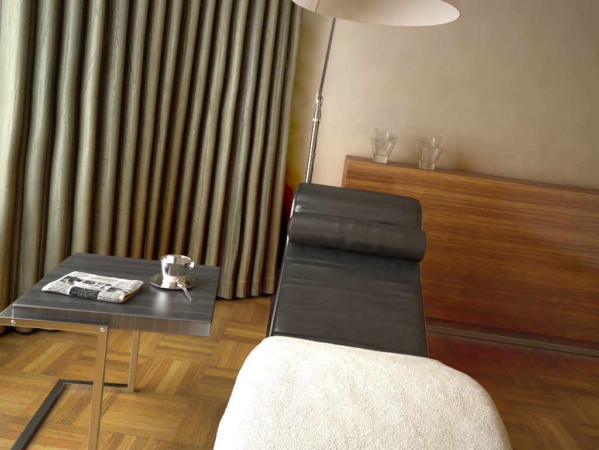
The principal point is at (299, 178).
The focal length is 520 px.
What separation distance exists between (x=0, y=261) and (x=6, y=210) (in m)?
0.22

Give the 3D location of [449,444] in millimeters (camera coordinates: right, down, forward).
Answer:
(313, 553, 1076)

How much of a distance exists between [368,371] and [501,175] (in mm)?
2302

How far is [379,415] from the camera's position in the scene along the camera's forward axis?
3.68ft

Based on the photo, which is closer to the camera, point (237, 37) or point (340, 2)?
point (340, 2)

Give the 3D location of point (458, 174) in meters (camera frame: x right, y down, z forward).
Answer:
(0.88, -0.02, 2.88)

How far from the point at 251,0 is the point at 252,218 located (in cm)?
120

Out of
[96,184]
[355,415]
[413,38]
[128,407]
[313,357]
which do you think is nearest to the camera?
[355,415]

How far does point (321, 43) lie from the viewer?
10.5 feet

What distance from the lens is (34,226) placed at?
86.8 inches

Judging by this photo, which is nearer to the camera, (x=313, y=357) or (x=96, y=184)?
(x=313, y=357)

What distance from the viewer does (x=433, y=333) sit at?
114 inches

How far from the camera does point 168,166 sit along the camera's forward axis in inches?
104

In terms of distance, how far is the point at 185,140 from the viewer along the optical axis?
106 inches

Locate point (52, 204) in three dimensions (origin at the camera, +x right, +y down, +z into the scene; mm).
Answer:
(-1067, 111, 2230)

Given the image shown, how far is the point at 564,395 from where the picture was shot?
2.38 metres

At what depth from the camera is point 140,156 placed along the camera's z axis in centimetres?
248

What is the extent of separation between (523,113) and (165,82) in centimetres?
214

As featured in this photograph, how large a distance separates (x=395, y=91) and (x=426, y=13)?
67.5 inches

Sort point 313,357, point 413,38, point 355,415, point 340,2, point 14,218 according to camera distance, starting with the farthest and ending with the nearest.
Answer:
1. point 413,38
2. point 14,218
3. point 340,2
4. point 313,357
5. point 355,415

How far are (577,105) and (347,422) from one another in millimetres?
2773

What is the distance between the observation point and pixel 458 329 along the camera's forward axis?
9.59ft

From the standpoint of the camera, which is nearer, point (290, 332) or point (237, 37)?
point (290, 332)
